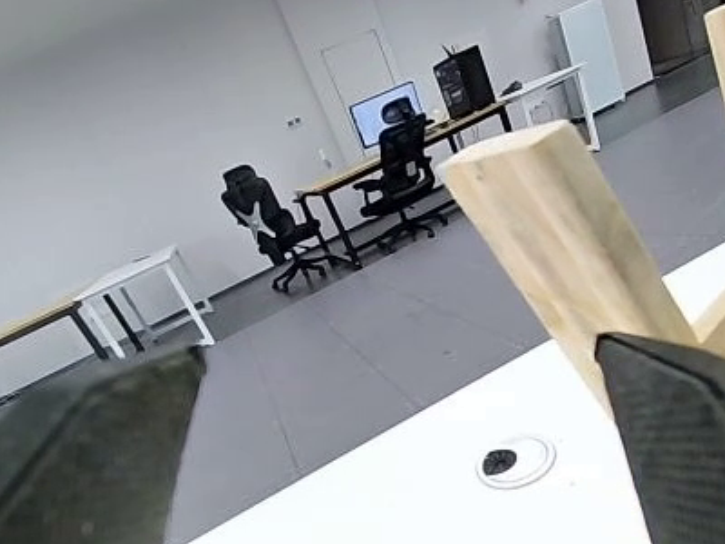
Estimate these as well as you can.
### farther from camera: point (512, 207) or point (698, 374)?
Point (512, 207)

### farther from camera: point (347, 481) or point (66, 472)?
Point (347, 481)

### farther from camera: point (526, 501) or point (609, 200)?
Point (526, 501)

